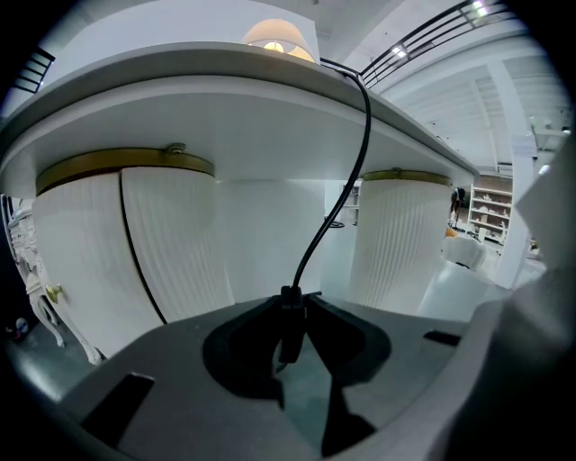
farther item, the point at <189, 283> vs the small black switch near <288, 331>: The point at <189, 283>.
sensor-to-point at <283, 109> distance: 9 cm.
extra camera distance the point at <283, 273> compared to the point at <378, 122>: 58 cm.
